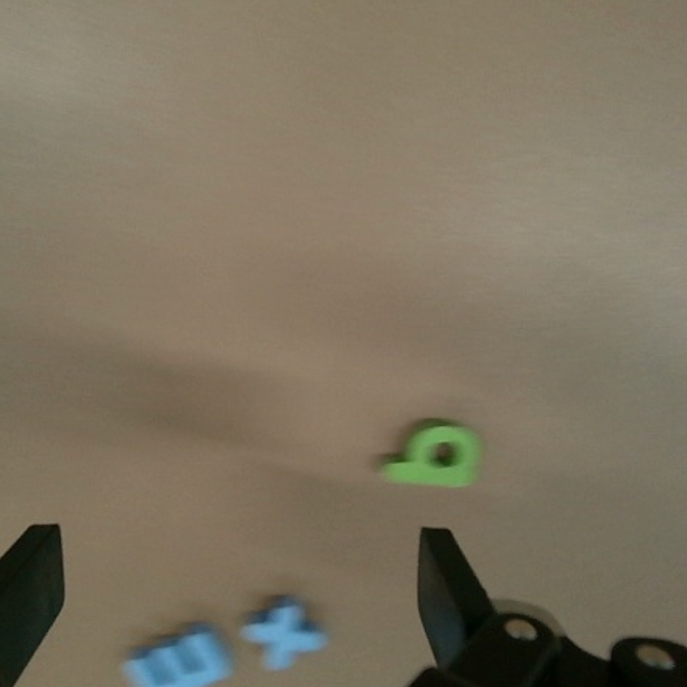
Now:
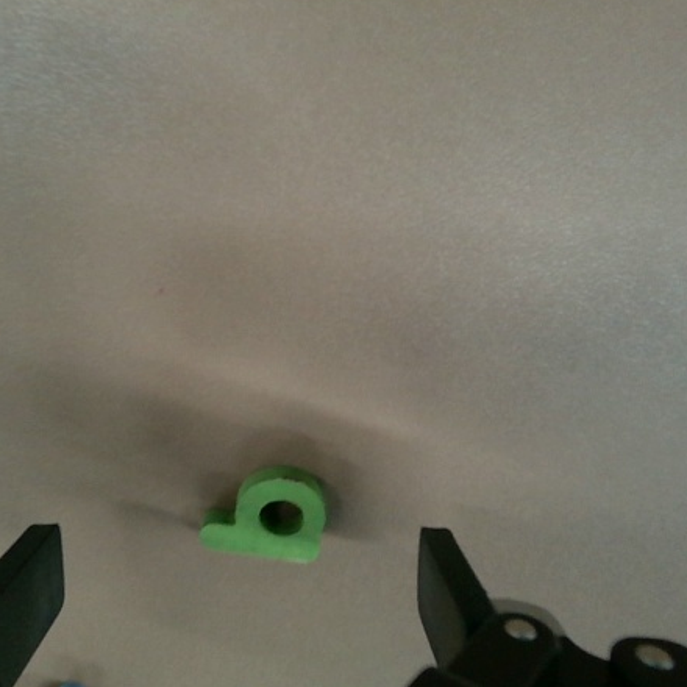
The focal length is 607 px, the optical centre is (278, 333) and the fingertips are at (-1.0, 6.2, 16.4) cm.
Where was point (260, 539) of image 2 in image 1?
[426, 471]
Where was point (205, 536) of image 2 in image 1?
[384, 472]
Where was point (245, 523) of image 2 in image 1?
[415, 460]
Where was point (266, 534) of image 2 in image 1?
[431, 467]
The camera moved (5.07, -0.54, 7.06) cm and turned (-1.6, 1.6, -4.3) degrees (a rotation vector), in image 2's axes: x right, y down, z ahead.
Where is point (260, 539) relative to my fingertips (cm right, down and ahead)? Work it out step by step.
Same point in image 1: (426, 471)
Lens distortion: small
Corrected for the turn = (426, 471) rotated by (1.6, -1.6, 4.3) degrees = (397, 462)
Parallax in x = 397 - 260 = 137 px
Pixels from centre = 397 - 278 = 119 px
Depth = (focal length × move right - pixels from centre × move ahead) / parallax = (607 × 5.07 - 119 × 7.06) / 137 = (3077.49 - 840.14) / 137 = 2237.35 / 137 = 16.3 cm
Right of the camera = (x - centre x) × depth / focal length = (260 - 278) × 16.3 / 607 = -0.5 cm
Down from the camera = (y - centre y) × depth / focal length = (539 - 333) × 16.3 / 607 = 5.5 cm
From the fingertips = (right, down, depth) - fingertips = (-0.5, 5.5, 16.3) - (-1.0, 6.2, 16.4) = (0.5, -0.7, -0.1) cm
Between the fingers? yes
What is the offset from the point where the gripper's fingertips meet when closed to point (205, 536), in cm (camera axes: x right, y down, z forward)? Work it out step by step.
Same point in image 1: (384, 472)
Lens distortion: small
Corrected for the turn = (384, 472) rotated by (1.6, -1.6, 4.3) degrees = (356, 461)
Parallax in x = 356 - 205 = 151 px
Pixels from centre = 356 - 278 = 78 px
Depth = (focal length × move right - pixels from centre × move ahead) / parallax = (607 × 5.07 - 78 × 7.06) / 151 = (3077.49 - 550.68) / 151 = 2526.81 / 151 = 16.7 cm
Right of the camera = (x - centre x) × depth / focal length = (205 - 278) × 16.7 / 607 = -2.0 cm
Down from the camera = (y - centre y) × depth / focal length = (536 - 333) × 16.7 / 607 = 5.6 cm
From the fingertips = (right, down, depth) - fingertips = (-2.0, 5.6, 16.7) - (-1.0, 6.2, 16.4) = (-1.0, -0.6, 0.3) cm
Between the fingers? yes
